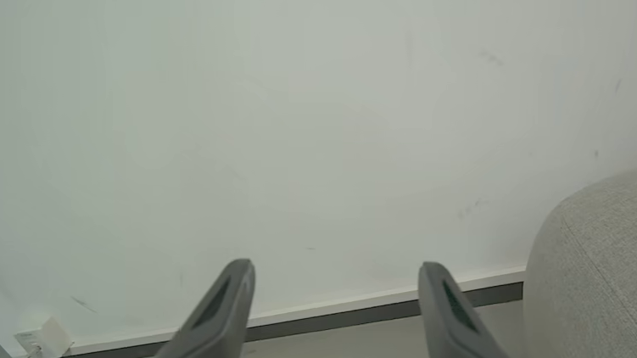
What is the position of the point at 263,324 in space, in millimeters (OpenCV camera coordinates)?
(-118, 302, 831)

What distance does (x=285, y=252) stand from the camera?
30.03 inches

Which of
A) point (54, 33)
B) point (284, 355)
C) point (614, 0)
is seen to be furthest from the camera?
point (284, 355)

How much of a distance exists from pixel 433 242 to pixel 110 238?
614mm

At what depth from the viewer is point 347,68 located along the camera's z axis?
2.033 ft

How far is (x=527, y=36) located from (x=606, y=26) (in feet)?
0.326

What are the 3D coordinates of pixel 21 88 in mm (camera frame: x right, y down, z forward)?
(-483, -145, 714)

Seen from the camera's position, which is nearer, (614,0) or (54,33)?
(614,0)

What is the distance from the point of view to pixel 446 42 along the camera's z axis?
1.919 ft

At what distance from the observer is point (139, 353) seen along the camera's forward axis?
3.032 feet

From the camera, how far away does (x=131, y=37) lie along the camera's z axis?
65.3cm

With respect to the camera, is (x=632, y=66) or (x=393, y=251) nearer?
(x=632, y=66)

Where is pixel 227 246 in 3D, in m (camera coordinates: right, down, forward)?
(-0.172, 0.127, 0.776)

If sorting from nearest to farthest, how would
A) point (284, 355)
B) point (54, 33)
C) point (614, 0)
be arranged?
1. point (614, 0)
2. point (54, 33)
3. point (284, 355)

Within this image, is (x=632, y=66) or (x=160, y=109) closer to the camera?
(x=632, y=66)

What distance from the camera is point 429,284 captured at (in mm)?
92

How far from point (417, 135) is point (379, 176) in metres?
0.089

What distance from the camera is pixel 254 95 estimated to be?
65.7cm

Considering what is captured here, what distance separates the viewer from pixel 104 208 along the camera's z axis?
2.571ft

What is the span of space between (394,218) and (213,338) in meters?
0.641

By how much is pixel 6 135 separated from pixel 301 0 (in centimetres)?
56.8

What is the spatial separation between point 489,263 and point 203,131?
53.8 centimetres

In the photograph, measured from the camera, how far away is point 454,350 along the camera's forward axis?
2.93 inches
